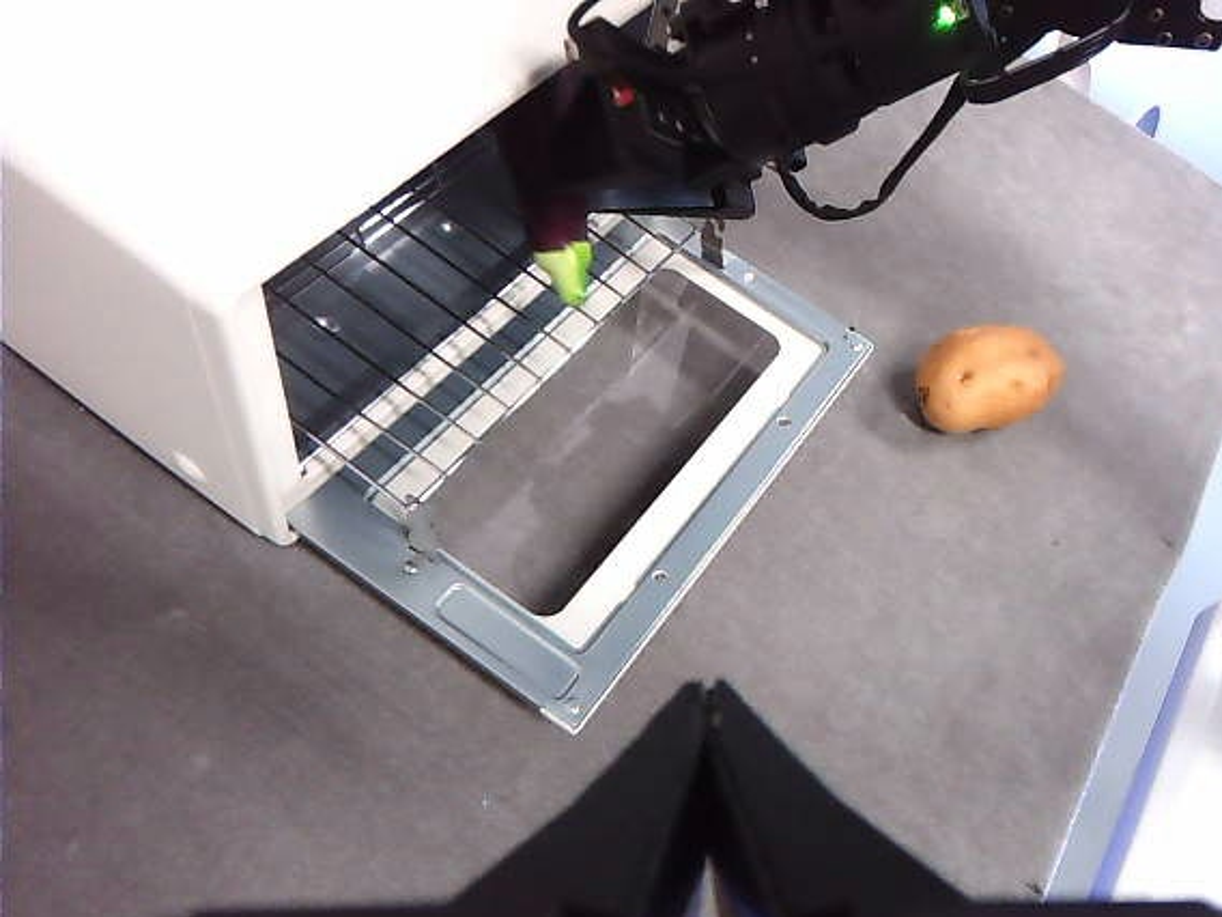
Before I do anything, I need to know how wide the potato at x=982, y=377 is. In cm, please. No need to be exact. roughly 6 cm
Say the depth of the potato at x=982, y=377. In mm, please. roughly 572 mm
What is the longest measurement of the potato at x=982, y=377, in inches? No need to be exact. roughly 4 in
